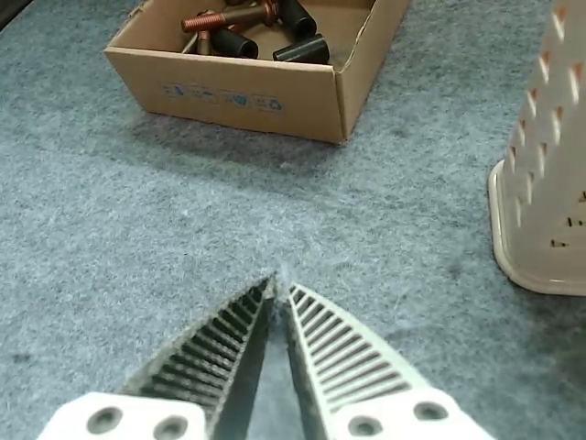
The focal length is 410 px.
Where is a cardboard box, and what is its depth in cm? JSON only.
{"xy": [309, 101], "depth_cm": 21.6}
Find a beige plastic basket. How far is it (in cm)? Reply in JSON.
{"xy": [537, 185], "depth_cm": 14.5}
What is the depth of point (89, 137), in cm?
28.8
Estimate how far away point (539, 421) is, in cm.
14.9
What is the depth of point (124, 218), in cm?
24.1
